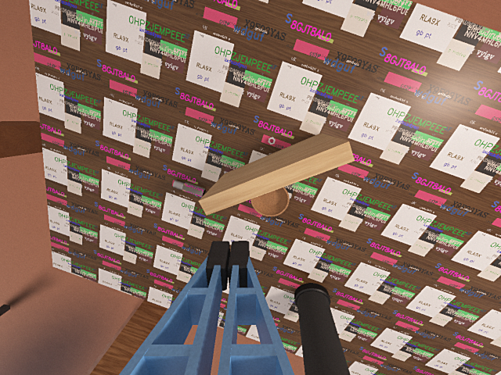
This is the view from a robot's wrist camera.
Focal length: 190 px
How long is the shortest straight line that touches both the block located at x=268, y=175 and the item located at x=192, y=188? 5.4 cm.
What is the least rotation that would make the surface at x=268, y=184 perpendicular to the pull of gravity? 0°.
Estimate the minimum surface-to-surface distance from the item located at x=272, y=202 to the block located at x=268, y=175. 1.9 cm.
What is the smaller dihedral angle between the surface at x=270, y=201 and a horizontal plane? 1°.
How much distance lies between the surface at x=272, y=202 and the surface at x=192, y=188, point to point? 17.9 cm.
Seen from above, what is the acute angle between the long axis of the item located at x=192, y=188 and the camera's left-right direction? 17°.
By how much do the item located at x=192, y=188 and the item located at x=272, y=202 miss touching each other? 10.7 cm.
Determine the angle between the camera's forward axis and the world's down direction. 21°.
